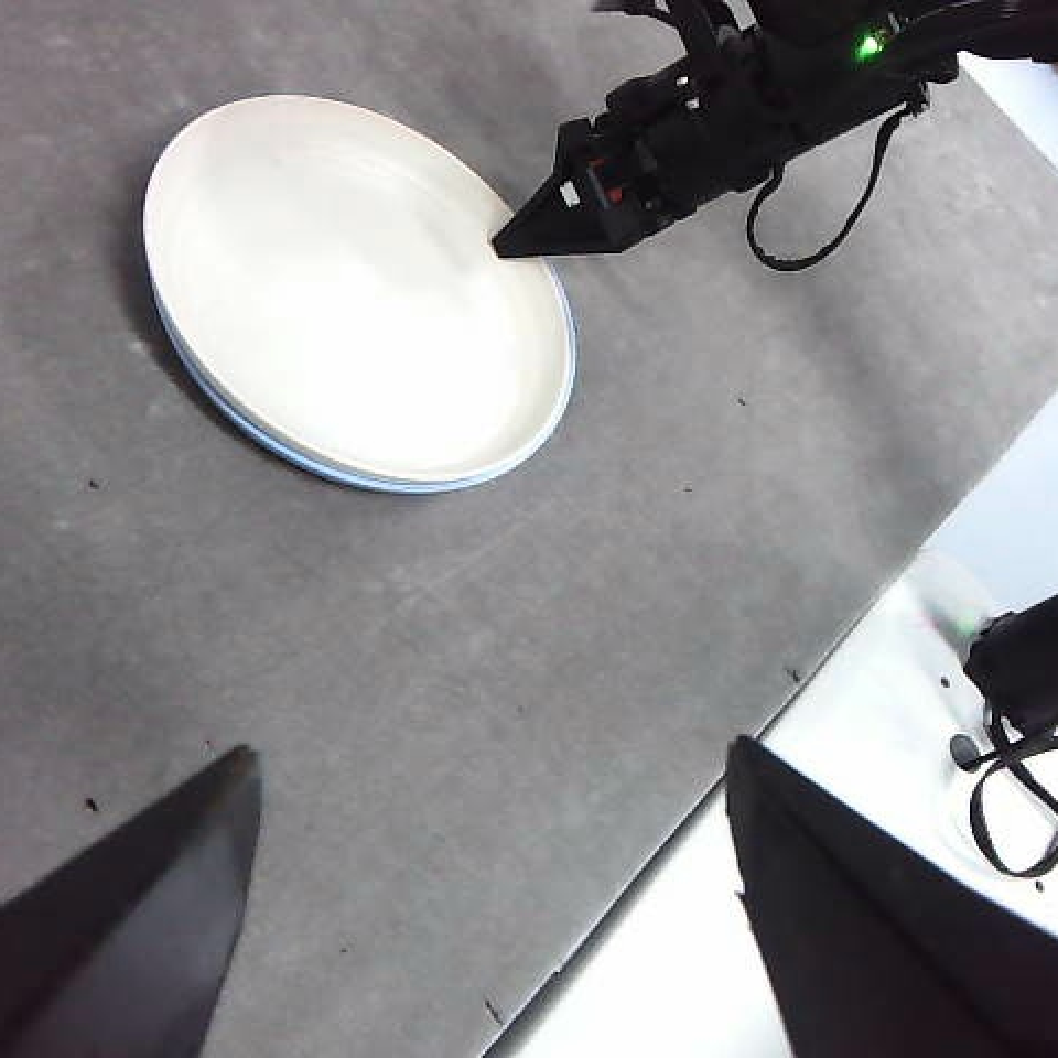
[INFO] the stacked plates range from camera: 480 mm
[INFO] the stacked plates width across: 215 mm
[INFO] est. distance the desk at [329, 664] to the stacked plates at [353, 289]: 189 mm
